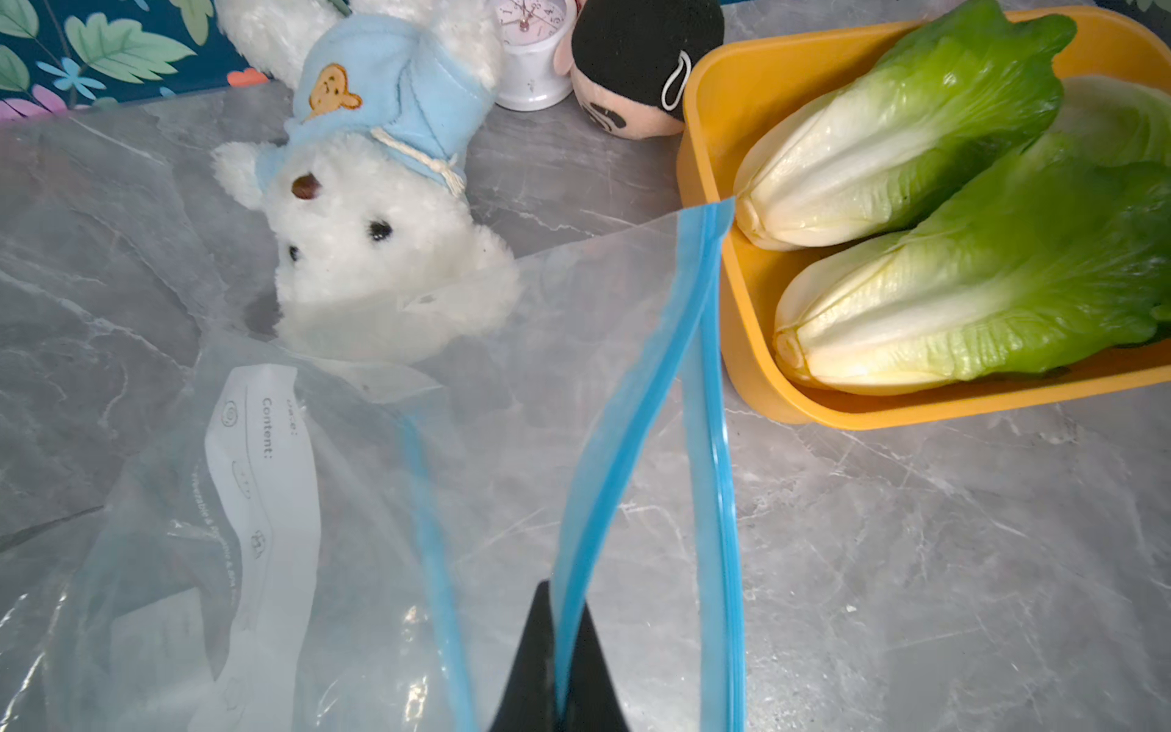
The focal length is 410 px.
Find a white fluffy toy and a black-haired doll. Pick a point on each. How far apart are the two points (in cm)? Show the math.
White fluffy toy: pixel (380, 254), depth ~ 21.4 cm
Black-haired doll: pixel (639, 57), depth ~ 26.6 cm
Offset across the image ~ 19.8 cm
Depth offset = 26.6 - 21.4 = 5.2 cm
Distance = sqrt(offset across the image**2 + depth offset**2) = sqrt(19.8**2 + 5.2**2) = 20.5 cm
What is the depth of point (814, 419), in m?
0.214
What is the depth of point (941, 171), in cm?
25.0
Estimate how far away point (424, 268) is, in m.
0.225
